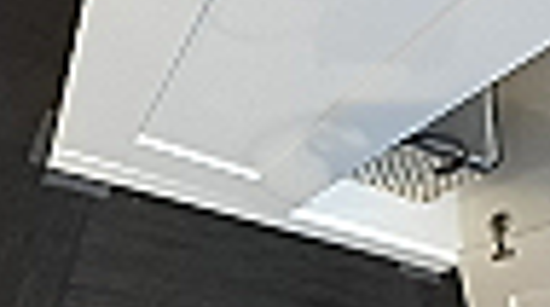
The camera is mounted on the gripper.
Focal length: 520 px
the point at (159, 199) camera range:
0.88 m
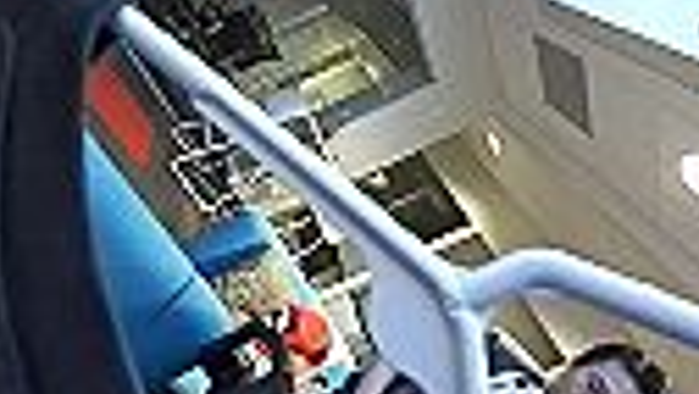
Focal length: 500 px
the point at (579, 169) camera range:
3.43 m
